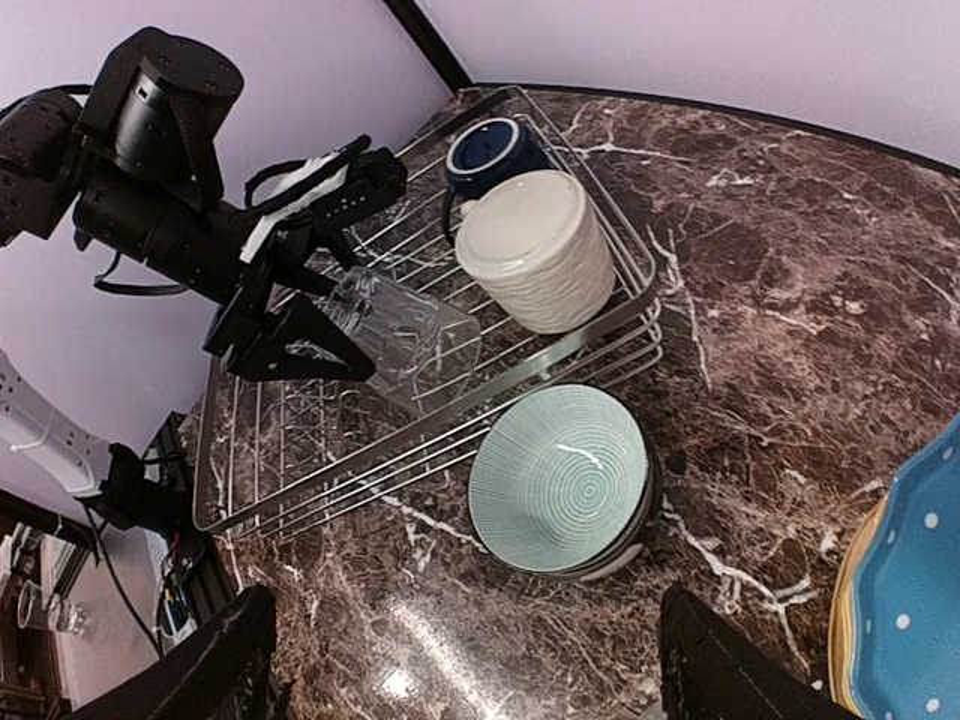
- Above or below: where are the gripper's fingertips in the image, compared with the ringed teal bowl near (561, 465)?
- Below
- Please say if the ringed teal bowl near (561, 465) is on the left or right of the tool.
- Right
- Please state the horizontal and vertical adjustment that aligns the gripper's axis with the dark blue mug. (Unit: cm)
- 2.5 cm to the right, then 7.3 cm up
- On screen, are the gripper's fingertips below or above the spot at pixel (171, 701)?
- Above
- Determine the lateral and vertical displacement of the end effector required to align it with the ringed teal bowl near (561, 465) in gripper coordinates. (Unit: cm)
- 5.9 cm to the right, then 10.8 cm down
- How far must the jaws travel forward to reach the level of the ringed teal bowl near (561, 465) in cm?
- 19.5 cm
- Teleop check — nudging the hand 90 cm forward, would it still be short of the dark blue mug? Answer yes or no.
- No
